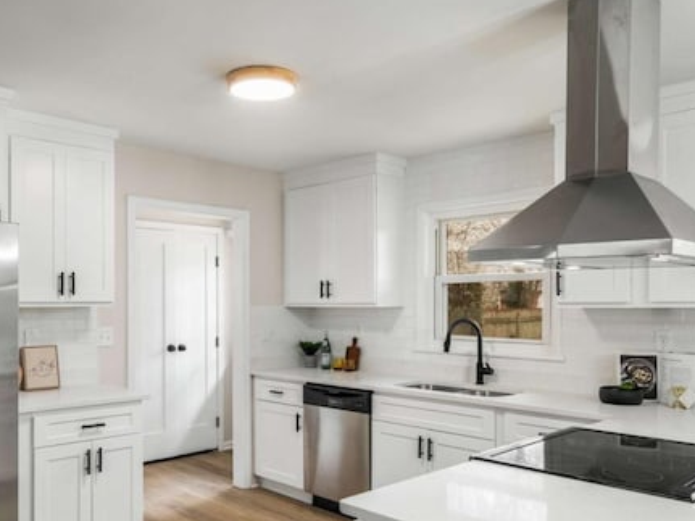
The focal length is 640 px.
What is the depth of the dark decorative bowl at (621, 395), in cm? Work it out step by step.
Edges: (598, 395), (643, 395)
Actual size ≈ 22.2 cm
Apparent size = 643 − 598 = 45 px
Depth = focal length × actual size ÷ apparent size = 640 × 22.2 ÷ 45 = 315.7 cm
